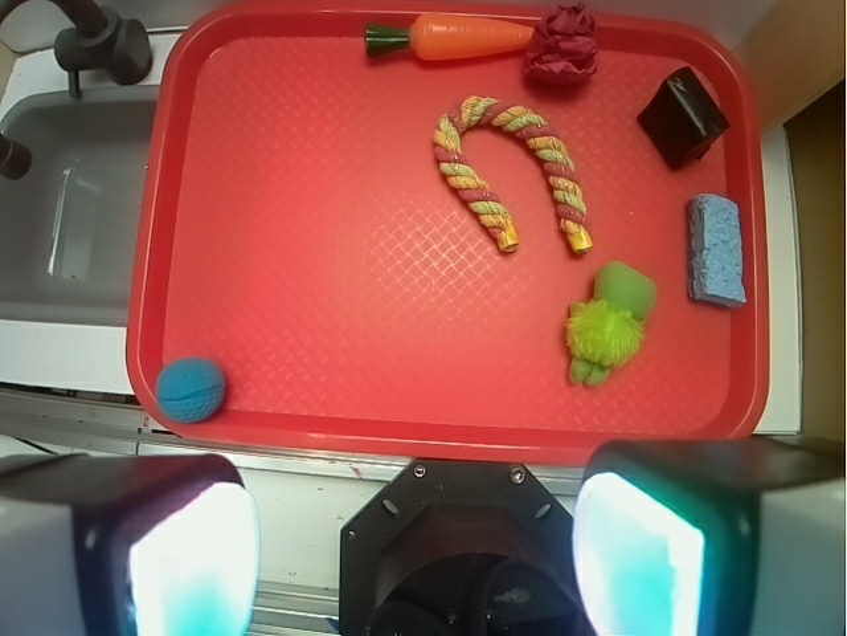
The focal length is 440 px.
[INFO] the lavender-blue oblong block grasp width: 3 centimeters.
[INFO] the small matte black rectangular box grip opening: 4 centimeters.
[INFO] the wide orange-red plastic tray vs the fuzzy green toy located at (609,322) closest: The fuzzy green toy.
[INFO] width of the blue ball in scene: 4 centimeters.
